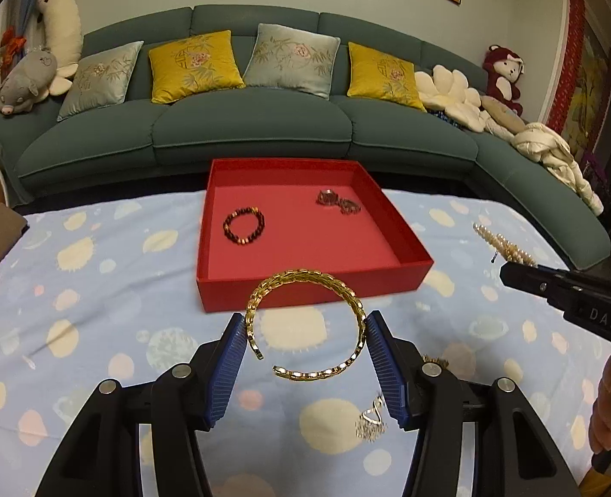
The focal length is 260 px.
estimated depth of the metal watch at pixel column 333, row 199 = 401 mm.
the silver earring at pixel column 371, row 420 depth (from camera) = 184 mm.
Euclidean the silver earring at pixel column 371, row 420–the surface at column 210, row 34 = 1494 mm.
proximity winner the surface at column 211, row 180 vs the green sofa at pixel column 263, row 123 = The surface at column 211, row 180.
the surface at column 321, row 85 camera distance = 1076 mm.
